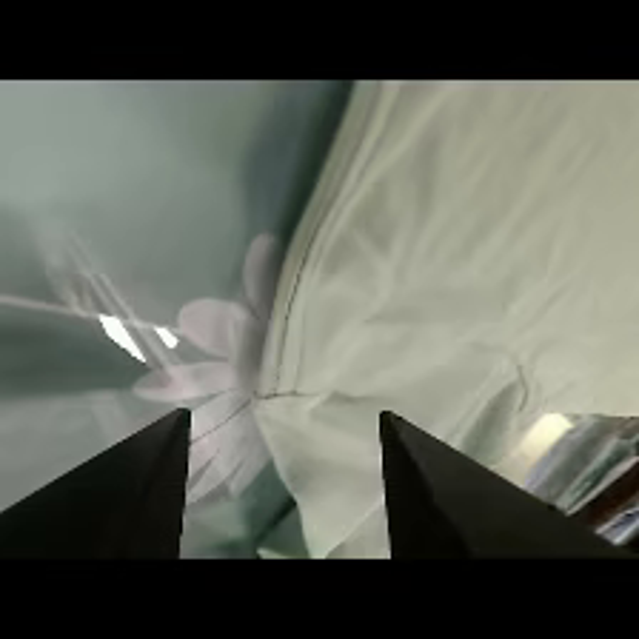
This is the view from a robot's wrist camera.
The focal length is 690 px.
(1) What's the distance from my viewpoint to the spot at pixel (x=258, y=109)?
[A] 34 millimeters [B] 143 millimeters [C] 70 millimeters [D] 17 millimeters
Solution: B
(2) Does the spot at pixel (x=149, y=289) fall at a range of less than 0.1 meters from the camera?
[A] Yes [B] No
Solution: B
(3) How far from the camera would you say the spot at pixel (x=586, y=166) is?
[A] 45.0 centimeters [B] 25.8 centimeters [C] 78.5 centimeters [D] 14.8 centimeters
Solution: B
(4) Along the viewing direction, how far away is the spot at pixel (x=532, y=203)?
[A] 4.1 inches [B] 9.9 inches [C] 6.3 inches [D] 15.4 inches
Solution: B
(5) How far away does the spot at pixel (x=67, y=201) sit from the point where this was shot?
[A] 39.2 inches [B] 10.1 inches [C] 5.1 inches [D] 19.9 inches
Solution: C
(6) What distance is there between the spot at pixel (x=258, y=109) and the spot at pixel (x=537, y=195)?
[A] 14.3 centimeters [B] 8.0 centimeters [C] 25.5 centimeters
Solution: A
